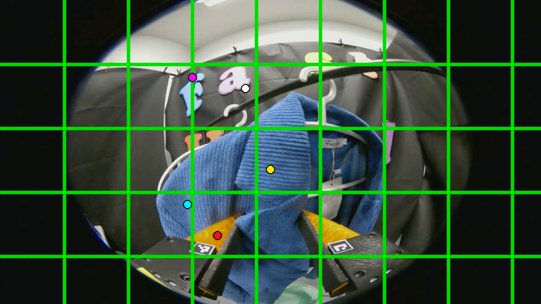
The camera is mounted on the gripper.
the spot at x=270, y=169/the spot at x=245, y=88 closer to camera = The spot at x=270, y=169
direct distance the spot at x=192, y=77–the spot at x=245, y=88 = 475 mm
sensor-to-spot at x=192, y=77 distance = 710 mm
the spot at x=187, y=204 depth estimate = 102 mm
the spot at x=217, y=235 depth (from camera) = 78 mm
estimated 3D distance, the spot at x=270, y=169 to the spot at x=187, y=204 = 87 mm
